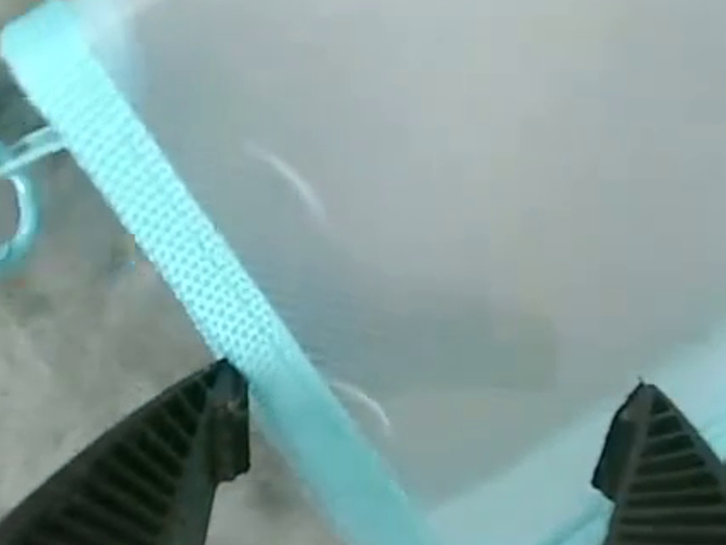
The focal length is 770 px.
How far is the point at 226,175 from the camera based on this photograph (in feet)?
0.463

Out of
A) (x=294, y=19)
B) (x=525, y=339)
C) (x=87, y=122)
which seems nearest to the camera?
(x=87, y=122)

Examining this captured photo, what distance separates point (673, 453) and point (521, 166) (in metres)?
0.066

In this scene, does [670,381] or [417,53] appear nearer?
[417,53]

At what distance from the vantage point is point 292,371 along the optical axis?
12.3 cm

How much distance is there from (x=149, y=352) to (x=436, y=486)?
66mm

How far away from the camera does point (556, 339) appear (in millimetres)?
162

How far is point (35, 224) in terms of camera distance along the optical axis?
136mm

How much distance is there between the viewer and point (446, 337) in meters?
0.157

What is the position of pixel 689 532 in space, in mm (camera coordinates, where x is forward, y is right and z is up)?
(92, 38, -30)

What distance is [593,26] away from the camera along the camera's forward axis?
14.9 centimetres

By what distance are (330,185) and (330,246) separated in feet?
0.039

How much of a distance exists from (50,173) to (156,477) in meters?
0.064

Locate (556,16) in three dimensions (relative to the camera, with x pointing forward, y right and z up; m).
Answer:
(0.148, 0.036, 0.048)

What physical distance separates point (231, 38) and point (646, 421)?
0.093 m

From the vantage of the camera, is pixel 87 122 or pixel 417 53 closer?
pixel 87 122

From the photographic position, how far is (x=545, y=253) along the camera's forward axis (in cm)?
15.7

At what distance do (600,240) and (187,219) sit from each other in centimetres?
8.6

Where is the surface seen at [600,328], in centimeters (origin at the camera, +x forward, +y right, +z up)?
(16.3, 4.9, -1.2)

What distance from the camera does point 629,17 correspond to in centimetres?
15.0

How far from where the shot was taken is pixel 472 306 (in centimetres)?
15.6

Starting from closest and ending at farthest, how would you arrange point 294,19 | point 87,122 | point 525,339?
point 87,122, point 294,19, point 525,339

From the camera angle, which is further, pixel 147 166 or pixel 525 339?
pixel 525 339
